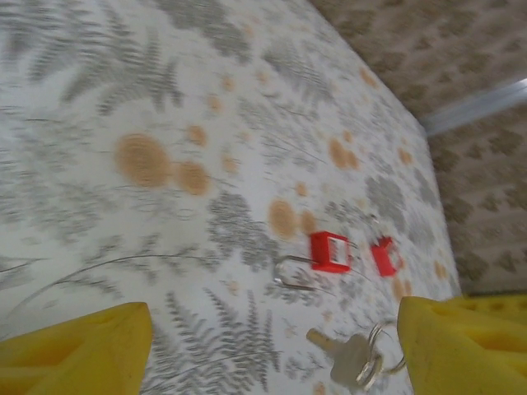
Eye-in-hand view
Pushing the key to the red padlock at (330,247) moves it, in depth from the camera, farther
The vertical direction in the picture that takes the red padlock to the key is down.
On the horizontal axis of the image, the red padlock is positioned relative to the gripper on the right.
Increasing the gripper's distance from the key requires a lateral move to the left.
